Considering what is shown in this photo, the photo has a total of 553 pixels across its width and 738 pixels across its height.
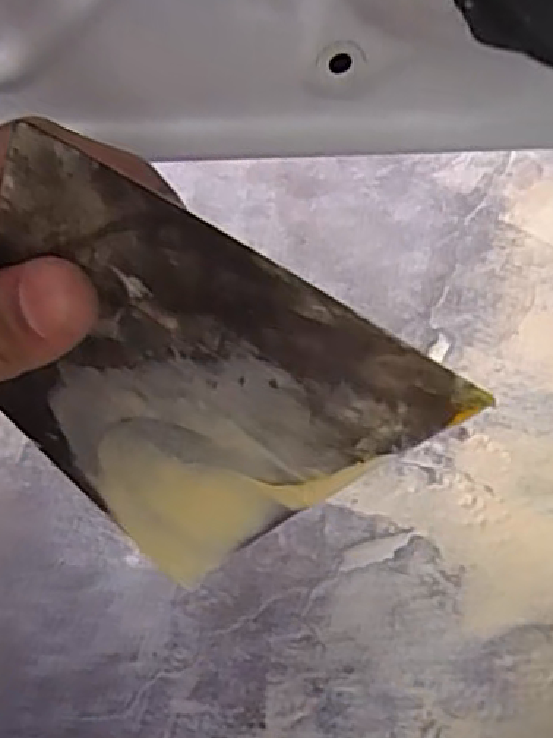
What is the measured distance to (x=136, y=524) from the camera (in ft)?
0.818

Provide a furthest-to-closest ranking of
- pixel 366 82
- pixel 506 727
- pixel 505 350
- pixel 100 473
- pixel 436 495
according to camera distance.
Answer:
pixel 505 350 > pixel 436 495 > pixel 506 727 > pixel 366 82 > pixel 100 473

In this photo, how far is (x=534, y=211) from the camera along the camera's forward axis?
2.880ft

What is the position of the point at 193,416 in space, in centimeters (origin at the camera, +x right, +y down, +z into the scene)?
(-2.0, 1.2, 20.1)

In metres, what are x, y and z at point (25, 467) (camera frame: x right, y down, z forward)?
(-0.217, 0.086, 0.708)

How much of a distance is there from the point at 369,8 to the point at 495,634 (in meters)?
0.478

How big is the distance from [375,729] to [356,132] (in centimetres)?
42.2

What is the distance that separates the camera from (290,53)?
0.986ft

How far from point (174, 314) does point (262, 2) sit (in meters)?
0.159

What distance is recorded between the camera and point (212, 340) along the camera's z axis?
0.578 ft

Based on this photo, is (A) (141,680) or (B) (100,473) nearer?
(B) (100,473)

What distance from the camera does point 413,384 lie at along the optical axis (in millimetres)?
155

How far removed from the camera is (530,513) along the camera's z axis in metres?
0.676

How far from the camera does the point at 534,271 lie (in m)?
0.833

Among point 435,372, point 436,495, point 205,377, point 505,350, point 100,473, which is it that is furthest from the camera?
point 505,350

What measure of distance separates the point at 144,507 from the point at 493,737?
43.4 cm

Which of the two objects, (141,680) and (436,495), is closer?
(141,680)

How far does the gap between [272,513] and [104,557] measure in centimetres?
47.3

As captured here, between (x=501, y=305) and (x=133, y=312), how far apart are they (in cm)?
67.2

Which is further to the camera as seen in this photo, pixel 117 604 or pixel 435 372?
pixel 117 604

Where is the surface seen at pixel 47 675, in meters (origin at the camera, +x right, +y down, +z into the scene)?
(-0.166, 0.222, 0.593)

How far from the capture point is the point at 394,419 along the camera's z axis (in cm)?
16.5

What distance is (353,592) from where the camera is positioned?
2.077 ft
